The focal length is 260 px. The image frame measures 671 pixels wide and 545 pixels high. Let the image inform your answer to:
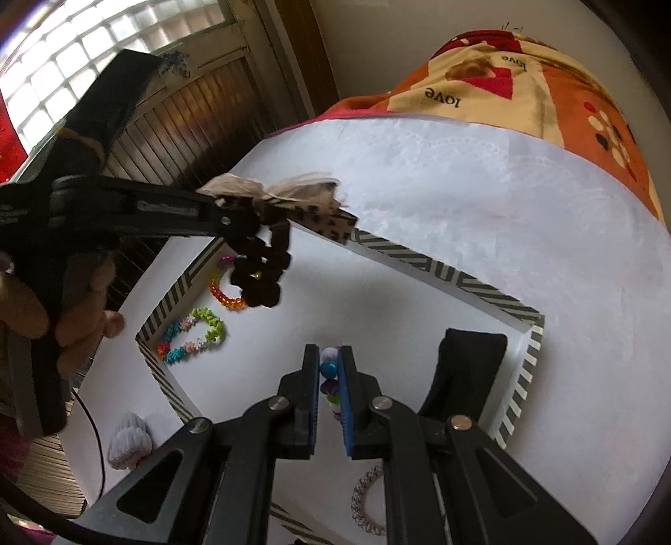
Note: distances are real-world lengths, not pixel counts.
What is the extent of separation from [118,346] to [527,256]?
526 mm

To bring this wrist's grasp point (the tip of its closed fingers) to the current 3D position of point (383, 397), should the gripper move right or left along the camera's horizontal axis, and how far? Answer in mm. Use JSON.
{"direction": "right", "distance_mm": 19}

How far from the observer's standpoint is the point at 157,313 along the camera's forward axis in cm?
24.4

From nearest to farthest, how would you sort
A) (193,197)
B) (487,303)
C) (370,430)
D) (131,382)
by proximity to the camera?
(370,430) < (193,197) < (487,303) < (131,382)

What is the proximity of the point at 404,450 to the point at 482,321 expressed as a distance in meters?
0.17

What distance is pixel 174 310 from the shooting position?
26.1 centimetres

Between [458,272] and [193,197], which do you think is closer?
[193,197]

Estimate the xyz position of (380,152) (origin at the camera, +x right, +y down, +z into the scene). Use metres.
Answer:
(0.071, -0.171, 0.290)

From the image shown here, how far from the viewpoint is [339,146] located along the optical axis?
12.54 inches

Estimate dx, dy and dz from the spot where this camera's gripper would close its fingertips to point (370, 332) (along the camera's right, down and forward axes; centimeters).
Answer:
(3.7, 0.2, 8.2)

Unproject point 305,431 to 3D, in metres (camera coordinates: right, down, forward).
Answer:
(-0.006, 0.044, 0.070)

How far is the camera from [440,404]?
0.479ft

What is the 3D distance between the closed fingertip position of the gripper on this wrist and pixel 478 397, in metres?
0.10

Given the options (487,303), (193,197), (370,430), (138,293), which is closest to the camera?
(370,430)

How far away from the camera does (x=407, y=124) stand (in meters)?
0.28

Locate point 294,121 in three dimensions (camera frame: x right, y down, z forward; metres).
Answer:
(-0.082, -0.451, 0.594)

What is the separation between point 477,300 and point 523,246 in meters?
0.10

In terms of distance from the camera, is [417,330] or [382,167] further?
[382,167]

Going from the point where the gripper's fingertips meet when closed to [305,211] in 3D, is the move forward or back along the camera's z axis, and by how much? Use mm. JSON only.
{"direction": "forward", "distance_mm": 39}

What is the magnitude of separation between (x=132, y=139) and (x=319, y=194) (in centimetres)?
42.1

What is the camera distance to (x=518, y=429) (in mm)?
135

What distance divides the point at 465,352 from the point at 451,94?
1.147ft

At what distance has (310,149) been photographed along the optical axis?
0.34 m

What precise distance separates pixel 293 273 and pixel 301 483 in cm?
19.9

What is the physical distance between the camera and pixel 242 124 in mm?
487

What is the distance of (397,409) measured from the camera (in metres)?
0.07
